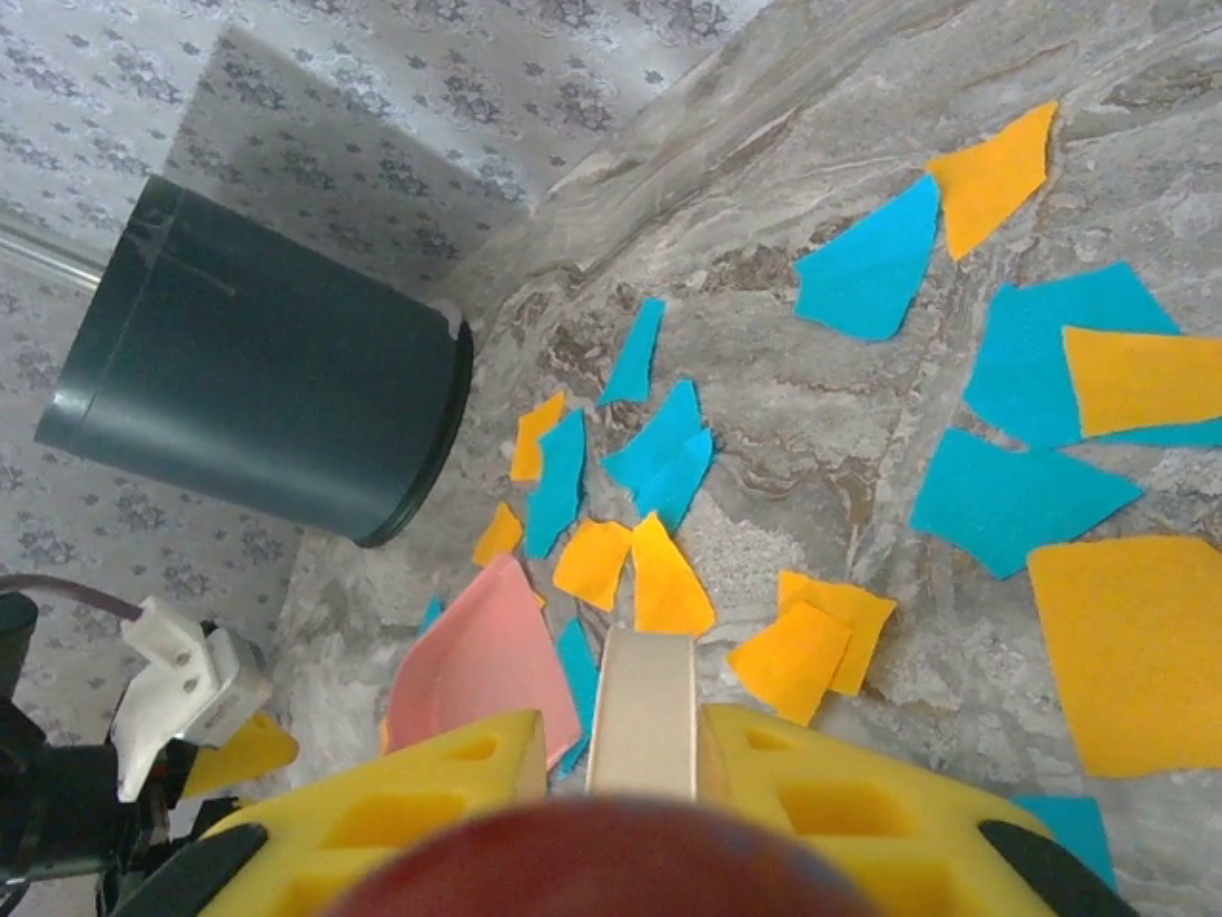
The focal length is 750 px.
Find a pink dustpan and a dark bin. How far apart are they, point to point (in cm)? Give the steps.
Pink dustpan: at (485, 660), depth ≈ 46.0 cm
Dark bin: at (243, 371), depth ≈ 53.1 cm
Difference in the image plane ≈ 26.4 cm
Depth difference = 53.1 - 46.0 = 7.1 cm
Distance = sqrt(difference in the image plane^2 + depth difference^2) = sqrt(26.4^2 + 7.1^2) = 27.3 cm
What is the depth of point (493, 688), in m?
0.445
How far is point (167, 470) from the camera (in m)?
0.560
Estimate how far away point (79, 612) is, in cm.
73.2
